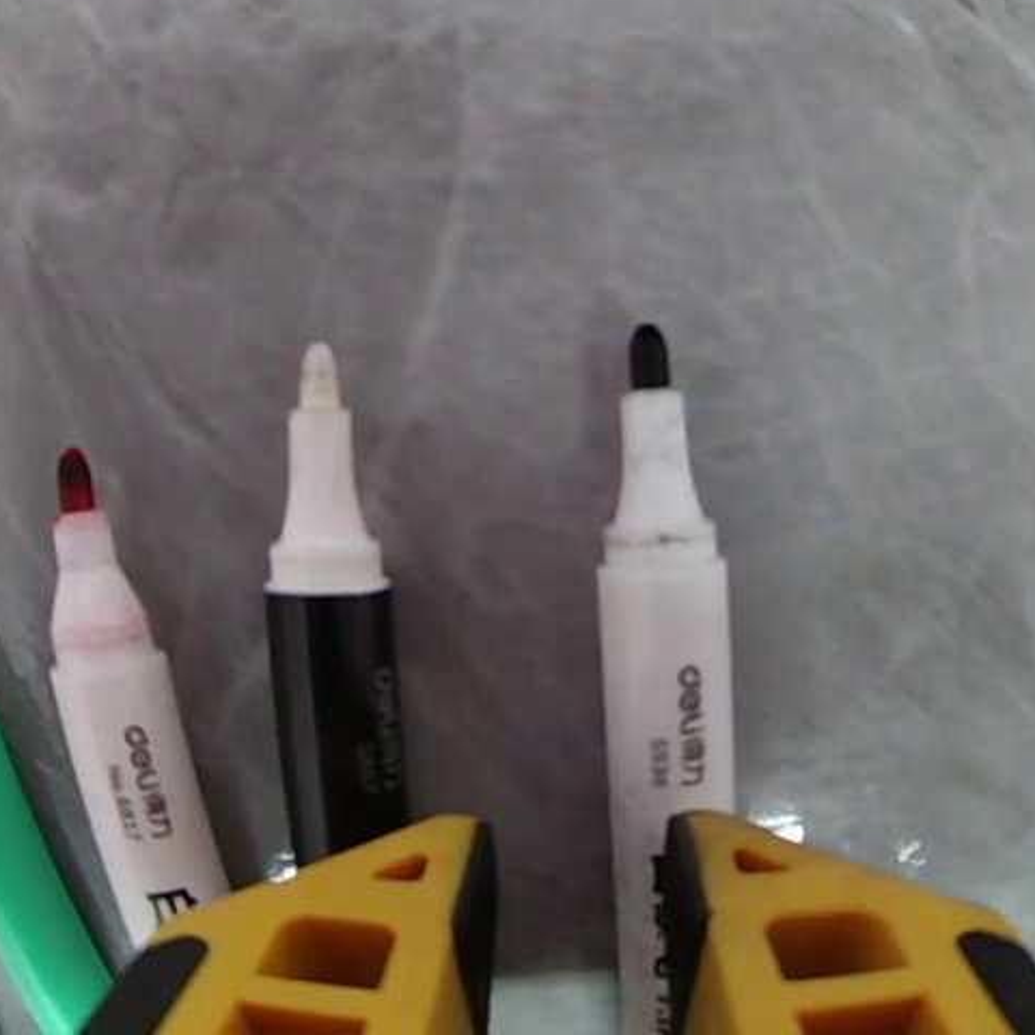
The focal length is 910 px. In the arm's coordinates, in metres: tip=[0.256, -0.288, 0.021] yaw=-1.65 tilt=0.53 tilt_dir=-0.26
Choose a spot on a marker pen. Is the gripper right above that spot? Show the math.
Marker pen: pixel (328, 596)
Spot straight below the gripper: (602, 820)
Error right in the picture: about -0.029 m
Error up in the picture: about 0.028 m
Picture right, in the arm's axes = (cos(yaw), sin(yaw)) = (cos(-1.65), sin(-1.65)) = (-0.079, -0.997)
Picture up, in the arm's axes = (-sin(yaw), cos(yaw)) = (0.997, -0.079)
Move = error right * picture right + error up * picture up = -0.029 * (-0.079, -0.997) + 0.028 * (0.997, -0.079) = (0.030, 0.027) m
Target = tip + move = (0.256, -0.288) + (0.030, 0.027) = (0.286, -0.261) m
Distance to move = sqrt(0.030^2 + 0.027^2) = 0.040 m
Lined up (within 0.02 m)? 0.040 >= 0.02, so no
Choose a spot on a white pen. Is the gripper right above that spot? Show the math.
White pen: pixel (113, 686)
Spot straight below the gripper: (602, 820)
Error right in the picture: about -0.056 m
Error up in the picture: about 0.016 m
Picture right, in the arm's axes = (cos(yaw), sin(yaw)) = (cos(-1.65), sin(-1.65)) = (-0.079, -0.997)
Picture up, in the arm's axes = (-sin(yaw), cos(yaw)) = (0.997, -0.079)
Move = error right * picture right + error up * picture up = -0.056 * (-0.079, -0.997) + 0.016 * (0.997, -0.079) = (0.020, 0.055) m
Target = tip + move = (0.256, -0.288) + (0.020, 0.055) = (0.276, -0.233) m
Distance to move = sqrt(0.020^2 + 0.055^2) = 0.059 m
Lined up (within 0.02 m)? 0.059 >= 0.02, so no
